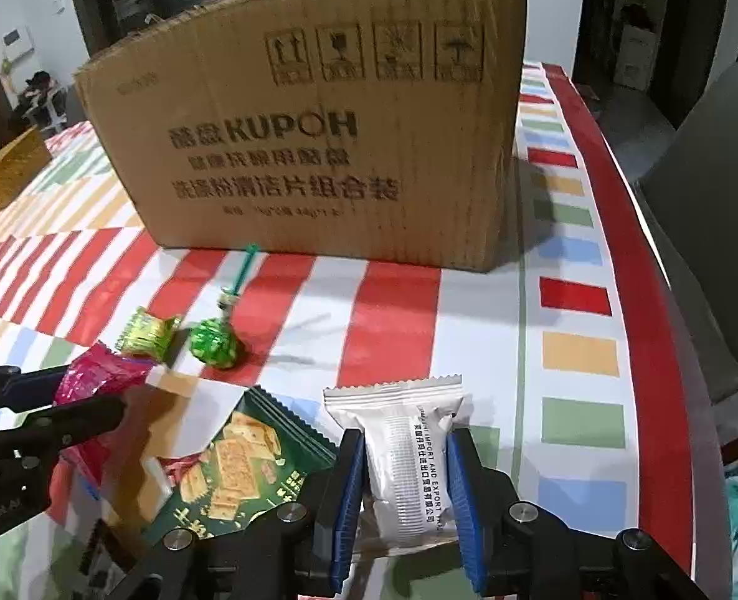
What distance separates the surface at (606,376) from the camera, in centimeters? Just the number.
15.5

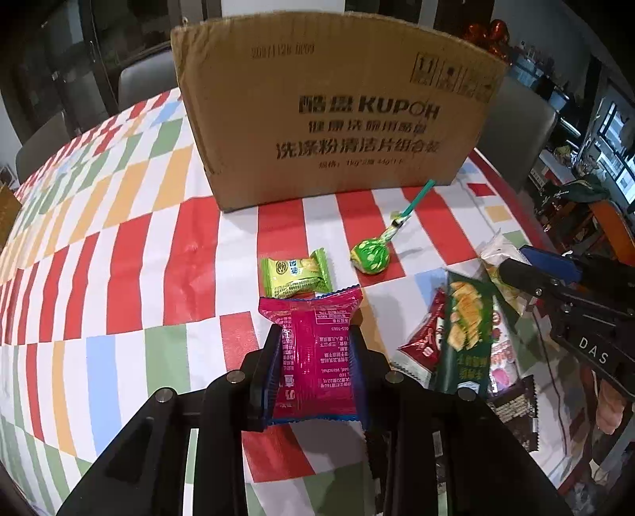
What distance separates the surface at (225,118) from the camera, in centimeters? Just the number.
11.7

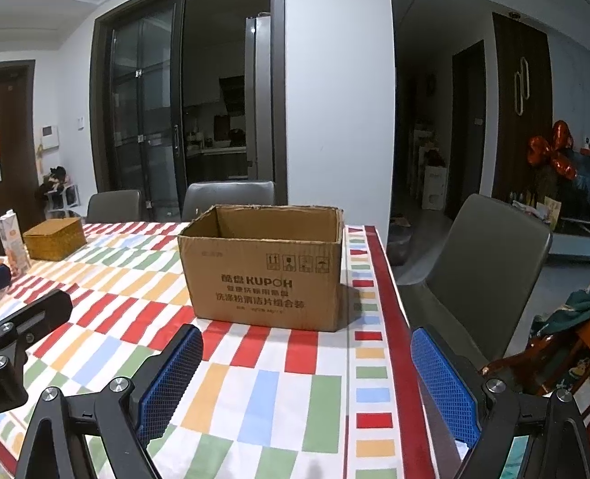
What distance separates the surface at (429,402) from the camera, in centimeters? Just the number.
26.6

